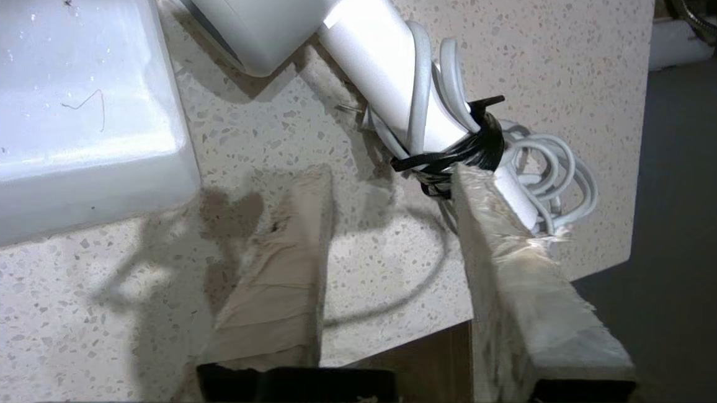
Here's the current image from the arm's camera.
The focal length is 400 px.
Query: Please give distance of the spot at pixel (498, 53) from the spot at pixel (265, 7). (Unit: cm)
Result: 17.0 centimeters
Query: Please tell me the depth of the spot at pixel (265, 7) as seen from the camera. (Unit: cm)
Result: 14.4 centimeters
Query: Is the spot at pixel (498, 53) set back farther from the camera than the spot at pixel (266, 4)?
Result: yes
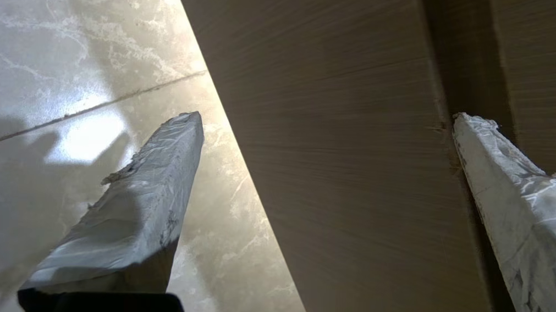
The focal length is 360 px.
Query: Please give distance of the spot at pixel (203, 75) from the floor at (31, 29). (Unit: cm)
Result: 19.3 centimeters
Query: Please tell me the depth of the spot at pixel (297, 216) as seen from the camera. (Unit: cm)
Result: 27.4 centimeters
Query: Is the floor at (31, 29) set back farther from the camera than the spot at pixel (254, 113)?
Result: yes
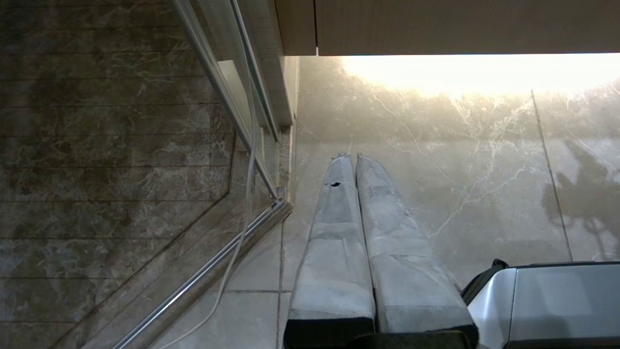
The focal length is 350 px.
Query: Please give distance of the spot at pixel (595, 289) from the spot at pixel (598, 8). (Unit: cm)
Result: 39.4 centimeters
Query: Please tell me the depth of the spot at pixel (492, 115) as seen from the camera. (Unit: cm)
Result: 73.1 centimeters
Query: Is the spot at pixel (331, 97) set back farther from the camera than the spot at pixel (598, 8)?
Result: yes
